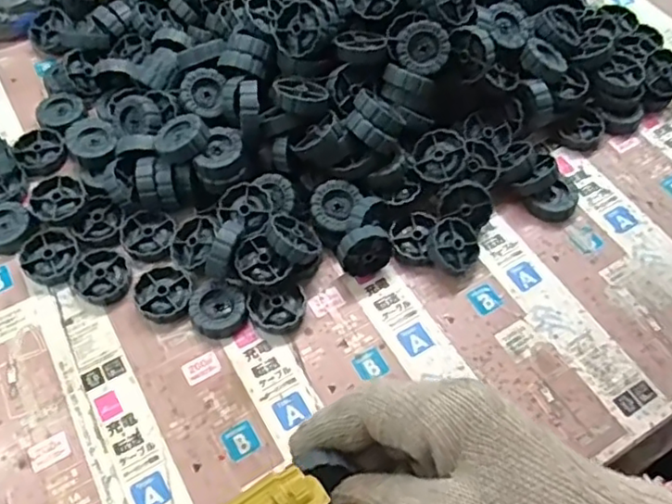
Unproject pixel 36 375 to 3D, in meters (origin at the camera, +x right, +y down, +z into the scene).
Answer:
(-0.197, 0.081, 0.400)

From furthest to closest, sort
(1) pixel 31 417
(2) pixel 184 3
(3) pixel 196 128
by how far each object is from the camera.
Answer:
(2) pixel 184 3 → (3) pixel 196 128 → (1) pixel 31 417

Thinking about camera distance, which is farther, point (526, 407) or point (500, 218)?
point (500, 218)

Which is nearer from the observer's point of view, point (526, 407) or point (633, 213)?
point (526, 407)

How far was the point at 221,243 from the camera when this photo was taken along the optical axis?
39.6 centimetres

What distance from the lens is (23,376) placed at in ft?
1.309

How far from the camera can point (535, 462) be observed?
252 mm

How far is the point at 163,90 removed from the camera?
1.536ft

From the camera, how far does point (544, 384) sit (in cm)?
39.9

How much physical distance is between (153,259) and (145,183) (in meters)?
0.055

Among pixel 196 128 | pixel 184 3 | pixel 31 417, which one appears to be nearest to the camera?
pixel 31 417

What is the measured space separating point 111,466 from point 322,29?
32.5 cm

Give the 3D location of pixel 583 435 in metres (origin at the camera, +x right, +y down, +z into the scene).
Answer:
(0.154, 0.115, 0.383)

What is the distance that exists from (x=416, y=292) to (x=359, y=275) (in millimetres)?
42

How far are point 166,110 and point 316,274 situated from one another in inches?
6.76

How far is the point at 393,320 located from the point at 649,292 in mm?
183

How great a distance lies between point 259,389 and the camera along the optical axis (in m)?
0.396

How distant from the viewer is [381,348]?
413 mm

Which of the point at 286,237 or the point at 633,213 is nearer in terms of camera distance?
the point at 286,237

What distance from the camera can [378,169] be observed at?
1.435 feet

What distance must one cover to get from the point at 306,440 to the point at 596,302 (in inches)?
9.67

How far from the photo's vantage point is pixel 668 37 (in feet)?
1.849

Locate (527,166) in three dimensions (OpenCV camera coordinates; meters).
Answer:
(0.143, -0.064, 0.459)
